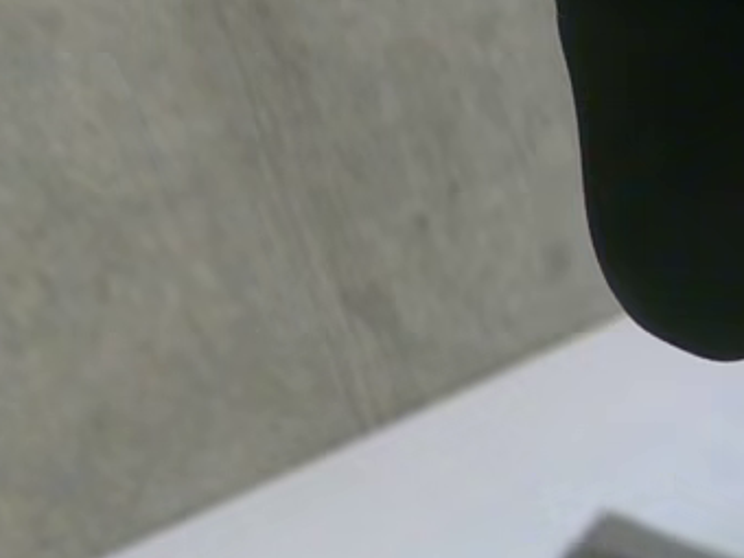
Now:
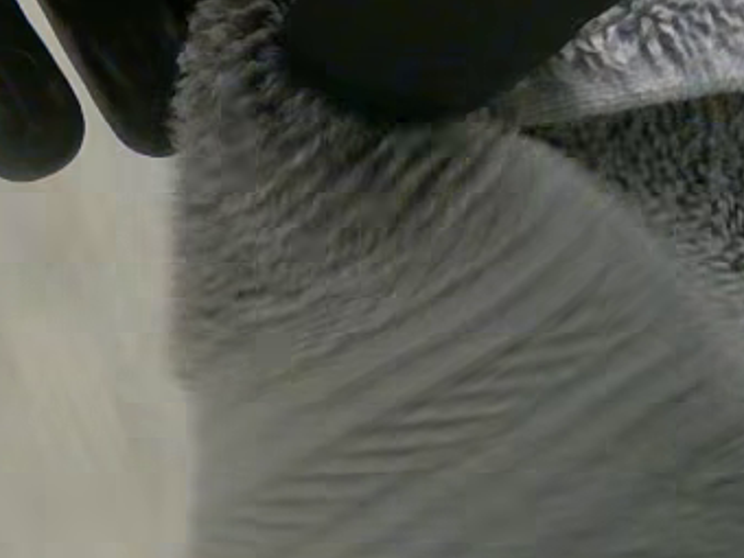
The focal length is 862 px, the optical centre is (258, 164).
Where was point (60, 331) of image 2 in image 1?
out of view
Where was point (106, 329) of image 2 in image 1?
out of view
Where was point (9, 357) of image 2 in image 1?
out of view
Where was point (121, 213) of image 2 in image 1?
out of view
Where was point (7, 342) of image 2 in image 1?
out of view
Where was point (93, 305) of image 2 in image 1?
out of view
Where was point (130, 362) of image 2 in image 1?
out of view
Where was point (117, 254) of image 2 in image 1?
out of view
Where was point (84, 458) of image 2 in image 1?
out of view
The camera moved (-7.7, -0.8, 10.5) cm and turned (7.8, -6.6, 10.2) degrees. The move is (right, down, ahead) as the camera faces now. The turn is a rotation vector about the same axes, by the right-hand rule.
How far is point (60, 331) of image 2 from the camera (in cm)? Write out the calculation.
Same point in image 1: out of view, so can't triangulate
Depth ~ 52.8 cm
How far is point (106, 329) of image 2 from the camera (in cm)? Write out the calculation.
Same point in image 1: out of view, so can't triangulate
Depth ~ 53.2 cm
